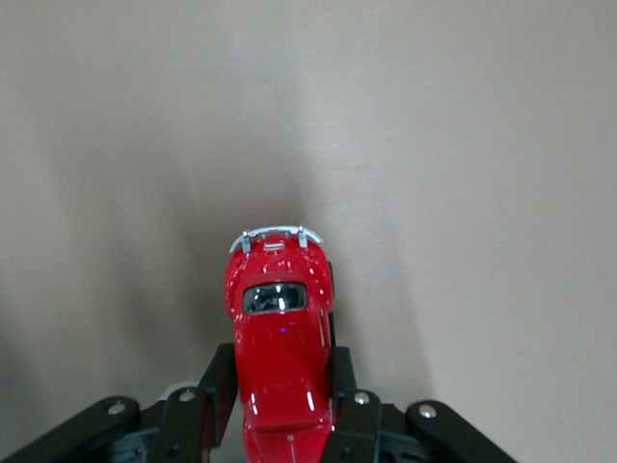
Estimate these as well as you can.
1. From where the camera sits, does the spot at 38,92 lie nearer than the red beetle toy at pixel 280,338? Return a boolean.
False
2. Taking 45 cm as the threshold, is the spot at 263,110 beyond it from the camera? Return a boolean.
False
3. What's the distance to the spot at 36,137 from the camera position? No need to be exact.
About 18 cm
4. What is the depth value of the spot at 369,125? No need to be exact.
About 20 cm
